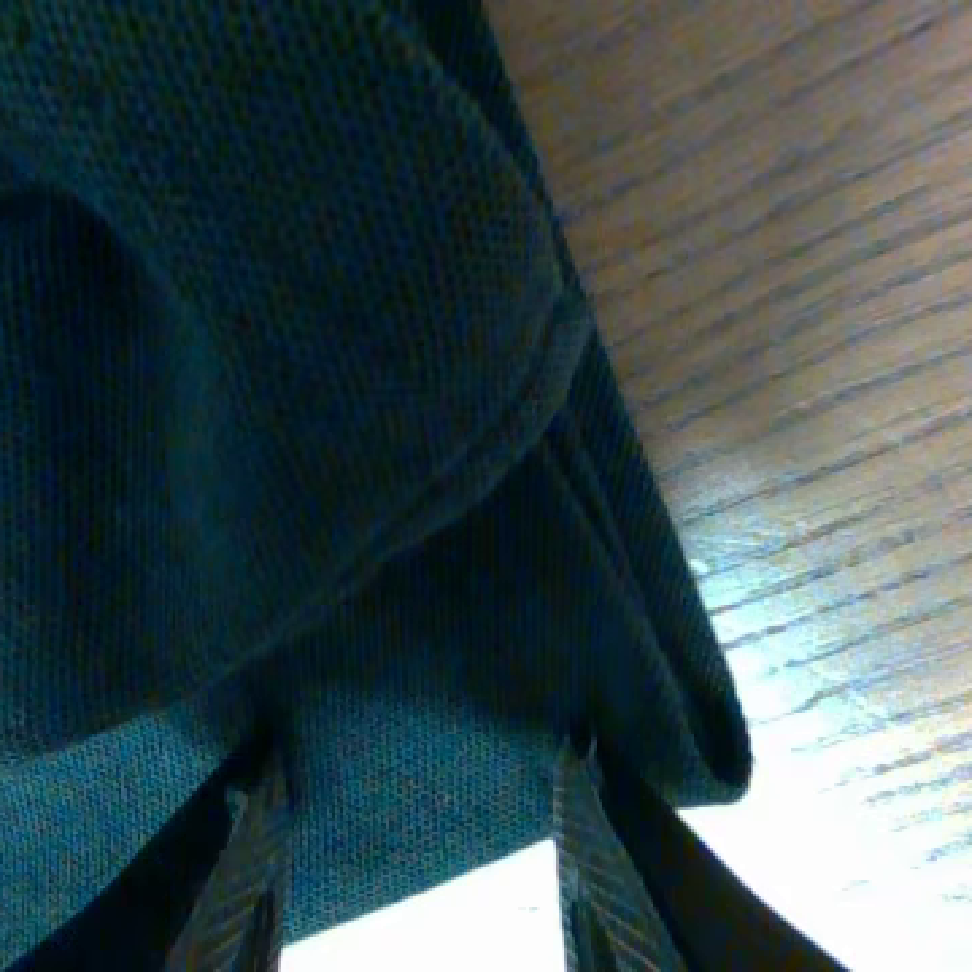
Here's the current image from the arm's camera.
1. Does the cloth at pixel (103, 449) lie on the left-hand or right-hand side of the gripper?
Left
